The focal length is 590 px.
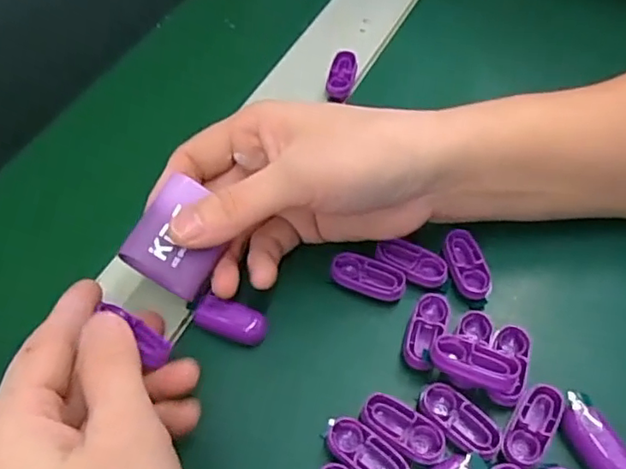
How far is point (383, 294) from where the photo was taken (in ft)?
0.865

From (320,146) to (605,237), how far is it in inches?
5.98

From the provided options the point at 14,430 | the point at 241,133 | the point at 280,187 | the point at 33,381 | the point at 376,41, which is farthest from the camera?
the point at 376,41

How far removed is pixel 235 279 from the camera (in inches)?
9.69

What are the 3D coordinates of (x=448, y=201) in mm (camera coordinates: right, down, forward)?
(58, -14, 253)

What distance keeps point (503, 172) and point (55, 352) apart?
185 millimetres

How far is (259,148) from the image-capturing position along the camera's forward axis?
253mm

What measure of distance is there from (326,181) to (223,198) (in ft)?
0.135

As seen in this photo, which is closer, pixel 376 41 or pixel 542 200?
pixel 542 200

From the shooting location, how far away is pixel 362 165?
226 millimetres

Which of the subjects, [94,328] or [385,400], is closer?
[94,328]

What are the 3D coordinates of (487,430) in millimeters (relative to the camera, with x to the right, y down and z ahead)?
(67, 75, 226)

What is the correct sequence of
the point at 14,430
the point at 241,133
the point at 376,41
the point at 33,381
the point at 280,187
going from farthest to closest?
the point at 376,41 → the point at 241,133 → the point at 280,187 → the point at 33,381 → the point at 14,430

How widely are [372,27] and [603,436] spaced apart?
0.276 metres

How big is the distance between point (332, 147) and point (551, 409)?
0.440ft

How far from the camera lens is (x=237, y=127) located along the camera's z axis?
9.97 inches

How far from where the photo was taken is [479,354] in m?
0.234

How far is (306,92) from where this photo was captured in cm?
35.2

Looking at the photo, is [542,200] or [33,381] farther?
[542,200]

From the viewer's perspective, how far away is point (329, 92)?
33.9cm

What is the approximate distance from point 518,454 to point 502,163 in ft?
0.378

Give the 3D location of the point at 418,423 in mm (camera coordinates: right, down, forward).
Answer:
(41, 73, 228)

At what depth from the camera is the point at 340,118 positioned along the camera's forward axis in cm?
24.0
